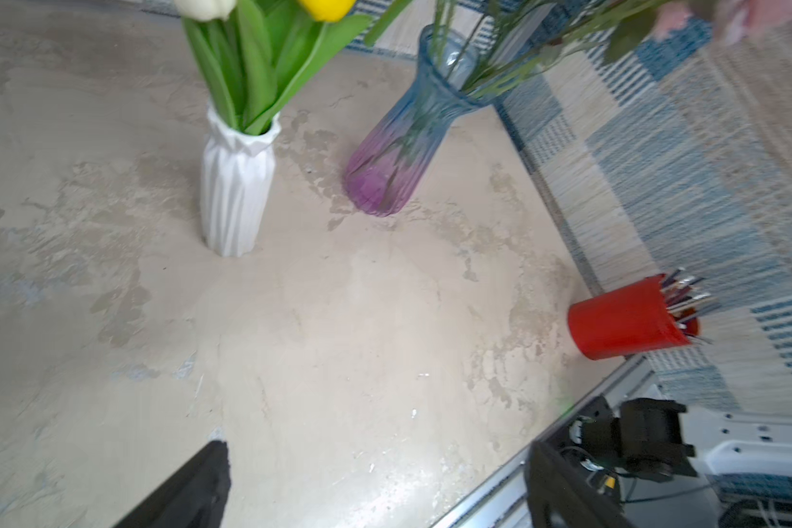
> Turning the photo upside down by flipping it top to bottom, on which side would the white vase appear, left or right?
left
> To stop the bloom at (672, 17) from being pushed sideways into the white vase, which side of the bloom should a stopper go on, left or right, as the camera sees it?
left
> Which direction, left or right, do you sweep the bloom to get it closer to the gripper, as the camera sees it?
left
